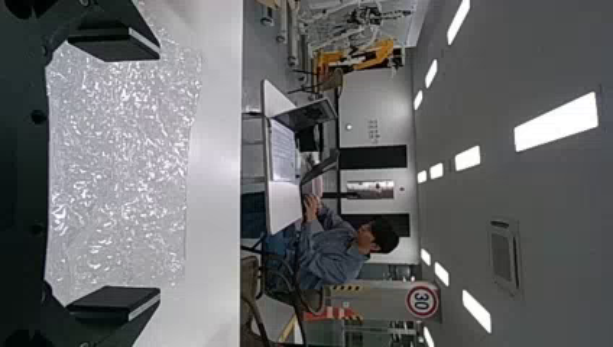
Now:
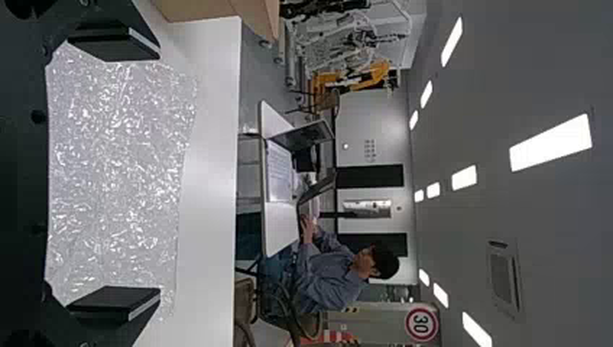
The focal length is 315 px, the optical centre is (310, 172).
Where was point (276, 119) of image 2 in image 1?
[279, 98]
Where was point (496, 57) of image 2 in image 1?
[504, 34]
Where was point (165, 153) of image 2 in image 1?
[172, 128]
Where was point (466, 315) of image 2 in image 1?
[466, 293]
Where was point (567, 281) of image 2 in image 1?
[566, 259]
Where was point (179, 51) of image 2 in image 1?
[183, 27]
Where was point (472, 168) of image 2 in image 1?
[475, 148]
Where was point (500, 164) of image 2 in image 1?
[505, 144]
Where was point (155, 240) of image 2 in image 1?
[165, 211]
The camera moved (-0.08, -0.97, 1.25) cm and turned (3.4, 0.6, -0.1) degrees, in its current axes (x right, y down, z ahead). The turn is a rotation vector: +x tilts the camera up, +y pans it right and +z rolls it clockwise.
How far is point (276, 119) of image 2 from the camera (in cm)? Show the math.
In image 1: (279, 98)
Lens distortion: small
Corrected for the turn = (279, 98) rotated by (-3.4, -0.6, 0.1) degrees = (276, 117)
Parallax in y = 117 − 119 = -2 px, too small to triangulate
Estimated depth ≈ 135.2 cm
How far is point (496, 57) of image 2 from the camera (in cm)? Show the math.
In image 1: (504, 34)
Lens distortion: small
Corrected for the turn = (504, 34) rotated by (-3.4, -0.6, 0.1) degrees = (495, 57)
Parallax in x = 495 − 496 = -1 px, too small to triangulate
Estimated depth ≈ 372.0 cm
